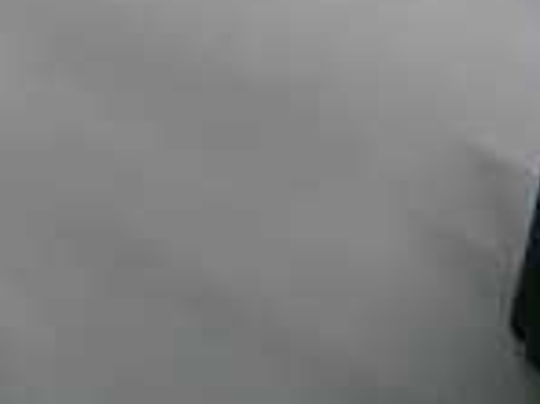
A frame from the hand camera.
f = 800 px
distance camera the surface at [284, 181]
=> 11.3 centimetres or so.
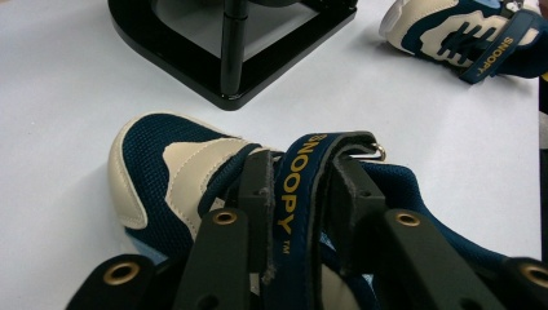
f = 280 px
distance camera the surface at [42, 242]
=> 15.4 centimetres or so.
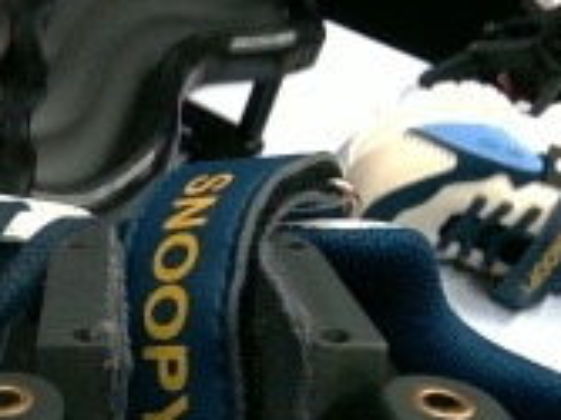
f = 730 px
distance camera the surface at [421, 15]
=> 145.1 centimetres or so.
